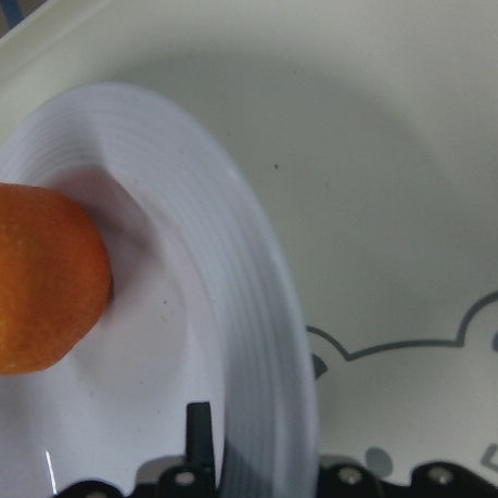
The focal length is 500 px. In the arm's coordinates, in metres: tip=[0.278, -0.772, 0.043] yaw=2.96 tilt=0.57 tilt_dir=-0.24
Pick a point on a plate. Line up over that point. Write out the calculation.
Plate: at (203, 321)
Spot straight below the gripper: (231, 435)
Gap right in the image ≈ -0.022 m
Gap up in the image ≈ 0.031 m
Image right, in the arm's axes = (cos(yaw), sin(yaw)) = (cos(2.96), sin(2.96)) = (-0.984, 0.181)
Image up, in the arm's axes = (-sin(yaw), cos(yaw)) = (-0.181, -0.984)
Move = gap right × image right + gap up × image up = -0.022 × (-0.984, 0.181) + 0.031 × (-0.181, -0.984) = (0.016, -0.034) m
Target = tip + move = (0.278, -0.772) + (0.016, -0.034) = (0.294, -0.806) m
Distance to move = √(0.016² + (-0.034)²) = 0.038 m
Lined up before the move (within 0.02 m)? 0.038 ≥ 0.02, so no
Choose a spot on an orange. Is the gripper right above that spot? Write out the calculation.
Orange: at (0, 270)
Spot straight below the gripper: (231, 435)
Gap right in the image ≈ -0.058 m
Gap up in the image ≈ 0.054 m
Image right, in the arm's axes = (cos(yaw), sin(yaw)) = (cos(2.96), sin(2.96)) = (-0.984, 0.181)
Image up, in the arm's axes = (-sin(yaw), cos(yaw)) = (-0.181, -0.984)
Move = gap right × image right + gap up × image up = -0.058 × (-0.984, 0.181) + 0.054 × (-0.181, -0.984) = (0.047, -0.064) m
Target = tip + move = (0.278, -0.772) + (0.047, -0.064) = (0.325, -0.836) m
Distance to move = √(0.047² + (-0.064)²) = 0.079 m
Lined up (within 0.02 m)? 0.079 ≥ 0.02, so no
